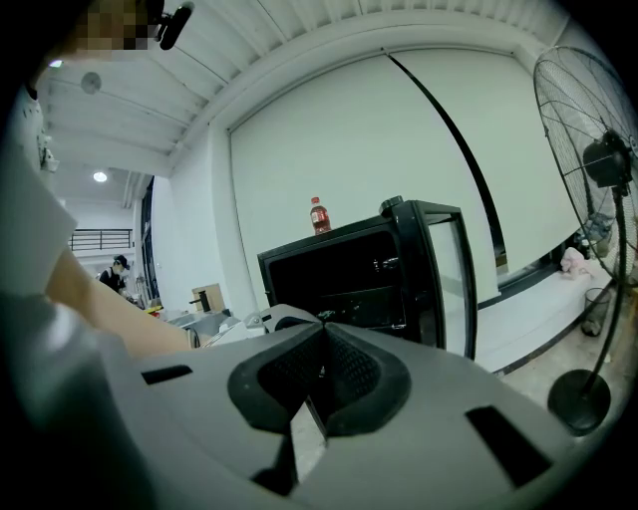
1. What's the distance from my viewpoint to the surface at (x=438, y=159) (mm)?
about 655 mm
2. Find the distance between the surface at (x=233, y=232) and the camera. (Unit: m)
about 1.182 m
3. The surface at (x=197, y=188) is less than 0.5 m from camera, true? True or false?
false
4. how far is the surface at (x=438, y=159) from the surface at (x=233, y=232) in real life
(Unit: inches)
about 61.4 in
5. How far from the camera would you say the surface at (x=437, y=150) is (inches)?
about 25.6 in
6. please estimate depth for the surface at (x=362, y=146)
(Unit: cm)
about 81.5 cm
